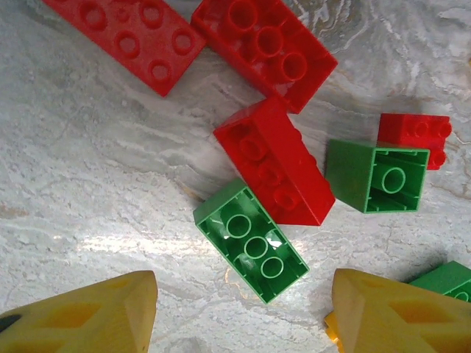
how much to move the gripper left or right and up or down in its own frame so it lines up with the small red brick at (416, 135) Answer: 9.5 cm right and 2.4 cm up.
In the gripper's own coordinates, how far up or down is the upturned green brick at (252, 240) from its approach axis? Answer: 2.8 cm down.
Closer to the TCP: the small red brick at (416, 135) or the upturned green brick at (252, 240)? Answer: The upturned green brick.
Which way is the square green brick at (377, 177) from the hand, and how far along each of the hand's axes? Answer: 6.5 cm right, 1.1 cm up and 5.8 cm forward.
